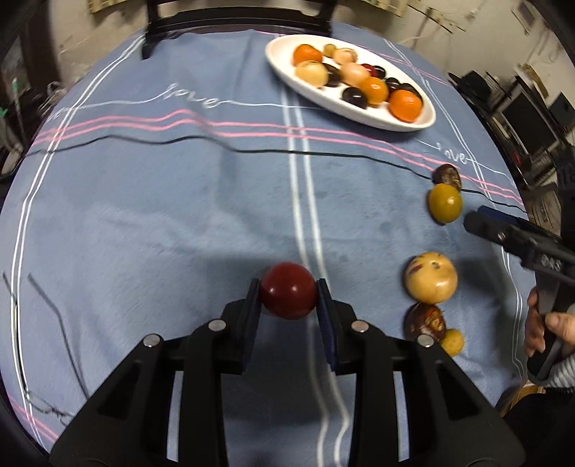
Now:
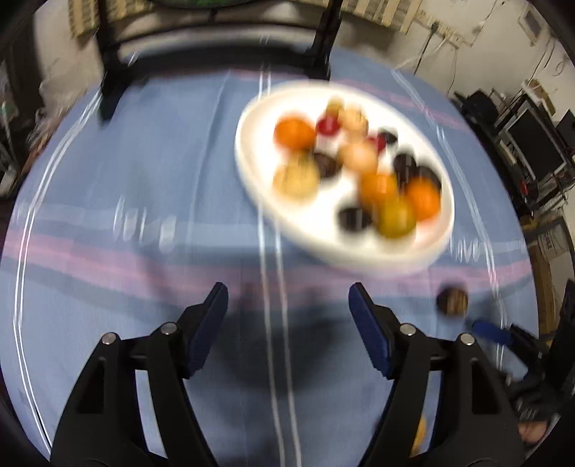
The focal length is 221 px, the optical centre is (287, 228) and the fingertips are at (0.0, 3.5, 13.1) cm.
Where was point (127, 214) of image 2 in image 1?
[178, 92]
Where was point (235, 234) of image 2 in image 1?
[265, 99]
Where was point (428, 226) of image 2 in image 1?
[413, 117]
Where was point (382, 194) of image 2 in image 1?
[375, 89]
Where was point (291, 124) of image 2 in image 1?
[306, 46]
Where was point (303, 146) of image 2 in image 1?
[314, 58]
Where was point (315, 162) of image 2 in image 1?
[324, 66]
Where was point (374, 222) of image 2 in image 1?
[370, 103]
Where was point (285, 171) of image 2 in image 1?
[303, 63]
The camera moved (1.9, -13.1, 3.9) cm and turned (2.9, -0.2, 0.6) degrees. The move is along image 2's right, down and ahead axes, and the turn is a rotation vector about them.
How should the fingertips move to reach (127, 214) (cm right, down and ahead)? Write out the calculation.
In image 1: (178, 92)
Lens distortion: too large to triangulate
Estimated depth ≈ 16.1 cm
Right of the camera ≈ -14.4 cm
Down from the camera ≈ -1.2 cm
Offset = (right, down, depth) - fingertips = (-14.4, -1.2, 16.1) - (0.0, 3.5, 13.1) = (-14.4, -4.7, 3.0) cm
Between the fingers? no
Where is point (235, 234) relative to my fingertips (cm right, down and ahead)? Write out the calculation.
In image 1: (265, 99)
Lens distortion: too large to triangulate
Estimated depth ≈ 18.1 cm
Right of the camera = (x - centre x) * depth / focal length = (235 - 287) * 18.1 / 221 = -4.3 cm
Down from the camera = (y - centre y) * depth / focal length = (234 - 228) * 18.1 / 221 = 0.5 cm
Offset = (right, down, depth) - fingertips = (-4.3, 0.5, 18.1) - (0.0, 3.5, 13.1) = (-4.3, -3.0, 5.0) cm
Between the fingers? no
